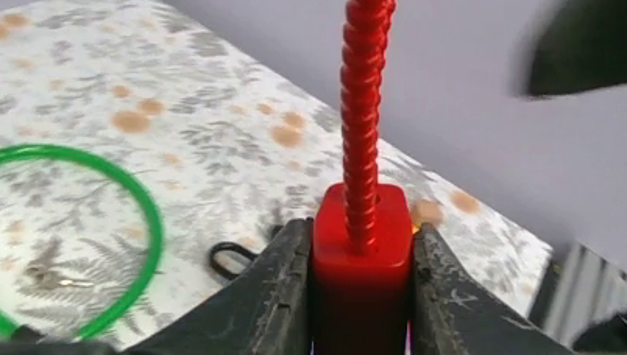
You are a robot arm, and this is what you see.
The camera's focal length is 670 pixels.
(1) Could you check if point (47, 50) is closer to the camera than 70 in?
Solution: yes
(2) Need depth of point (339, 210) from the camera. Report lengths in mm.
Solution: 130
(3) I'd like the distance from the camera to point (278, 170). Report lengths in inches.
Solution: 30
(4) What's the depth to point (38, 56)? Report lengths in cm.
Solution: 78
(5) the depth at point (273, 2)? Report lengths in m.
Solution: 0.92
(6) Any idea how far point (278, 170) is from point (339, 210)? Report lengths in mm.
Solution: 637
